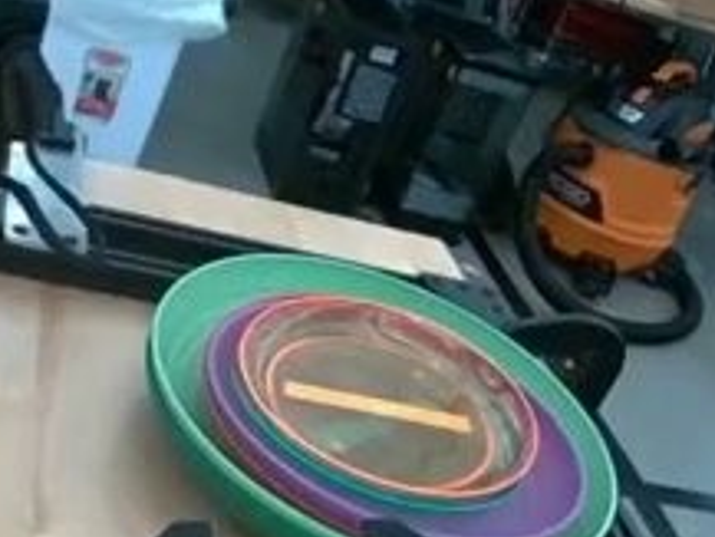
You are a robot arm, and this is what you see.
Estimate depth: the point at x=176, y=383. about 0.497 metres
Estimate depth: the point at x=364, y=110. about 2.988 metres
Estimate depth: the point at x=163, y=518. about 0.474 metres
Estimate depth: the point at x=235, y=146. about 3.271 metres
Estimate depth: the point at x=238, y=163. about 3.154 metres
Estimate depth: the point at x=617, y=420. about 2.628 metres
